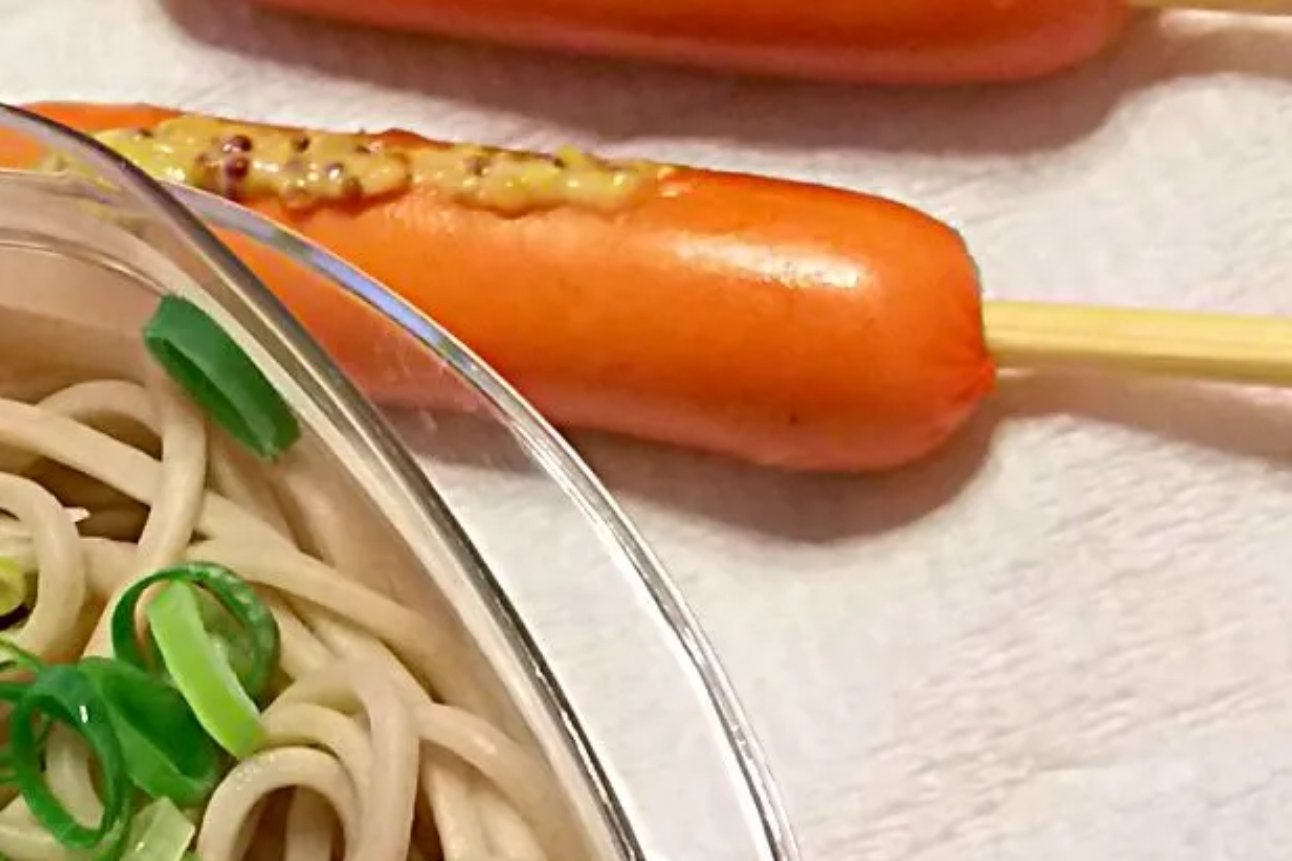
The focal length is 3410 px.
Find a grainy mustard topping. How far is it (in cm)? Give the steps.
Location: (371, 168)
Endpoints: (114, 145), (664, 174)
Apparent size = sqrt((664 - 114)^2 + (174 - 145)^2) = 551 px
Real size: about 5.8 cm
Depth = focal length * real size / apparent size = 3410 * 5.8 / 551 = 35.9 cm
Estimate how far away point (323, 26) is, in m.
0.386
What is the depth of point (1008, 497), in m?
0.348
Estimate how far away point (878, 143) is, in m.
0.365
